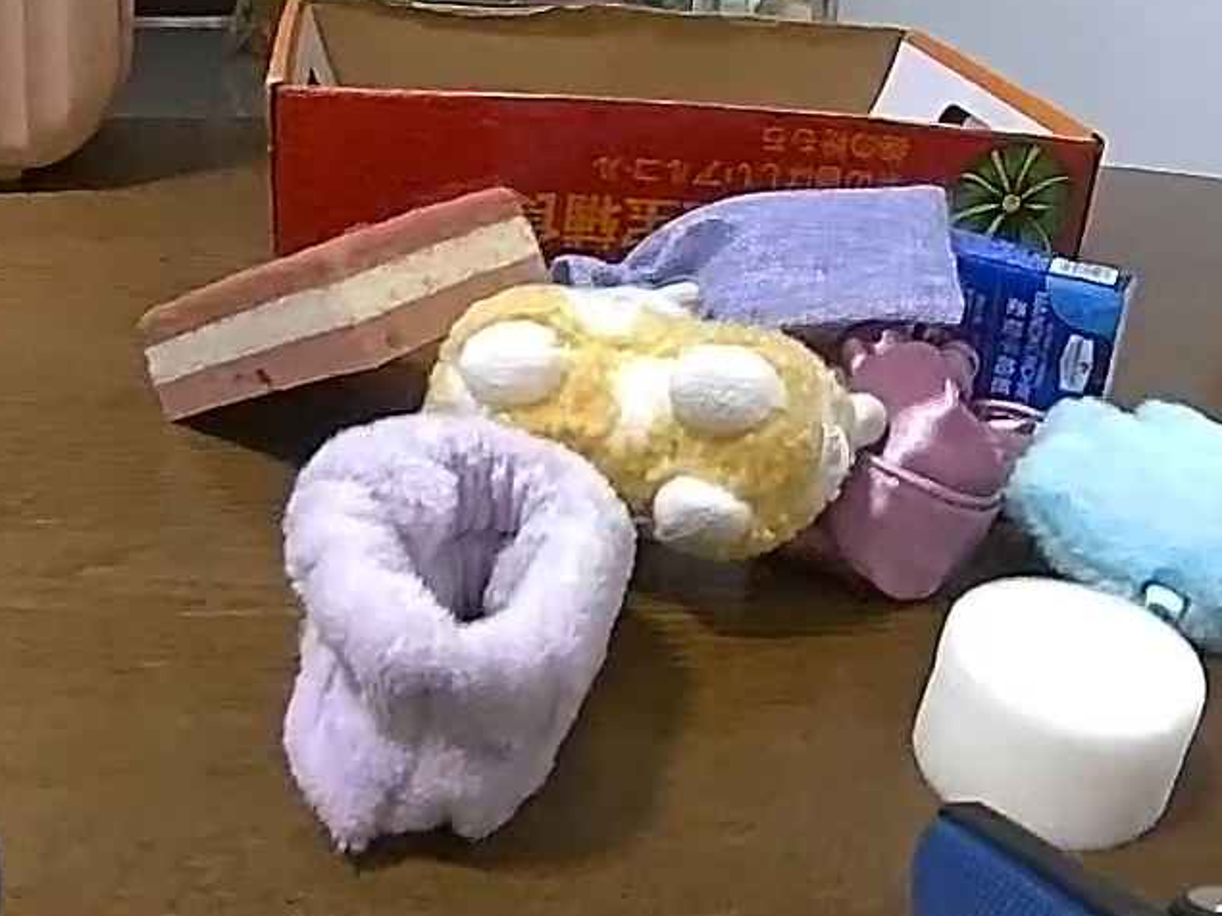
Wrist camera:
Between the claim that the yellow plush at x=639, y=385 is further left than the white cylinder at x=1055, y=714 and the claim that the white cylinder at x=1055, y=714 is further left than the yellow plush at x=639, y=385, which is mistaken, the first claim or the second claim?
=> the second claim
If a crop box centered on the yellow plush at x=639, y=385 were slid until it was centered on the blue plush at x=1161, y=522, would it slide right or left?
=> right
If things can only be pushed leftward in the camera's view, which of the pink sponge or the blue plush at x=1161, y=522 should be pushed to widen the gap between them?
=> the pink sponge
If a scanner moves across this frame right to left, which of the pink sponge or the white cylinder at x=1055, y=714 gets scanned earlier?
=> the white cylinder
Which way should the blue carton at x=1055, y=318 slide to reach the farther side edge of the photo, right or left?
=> left
